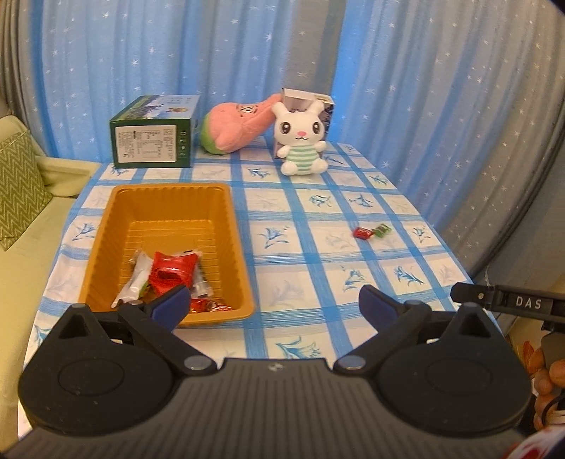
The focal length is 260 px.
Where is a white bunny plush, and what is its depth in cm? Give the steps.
Position in the image: (299, 131)
Edges: (275, 139), (323, 136)
Span in pixels = √((323 - 275)² + (139 - 136)²) = 48 px
True span ≈ 11.8 cm
Distance = focal length · true span / span in pixels = 260 · 11.8 / 48 = 63.9 cm
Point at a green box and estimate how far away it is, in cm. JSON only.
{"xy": [154, 132], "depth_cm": 53.4}
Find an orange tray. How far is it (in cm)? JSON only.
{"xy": [167, 219], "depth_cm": 45.5}
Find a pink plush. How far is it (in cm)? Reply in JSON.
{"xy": [230, 125], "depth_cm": 62.4}
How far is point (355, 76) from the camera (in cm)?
78.6
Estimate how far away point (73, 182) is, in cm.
90.4
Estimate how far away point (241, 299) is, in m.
0.298
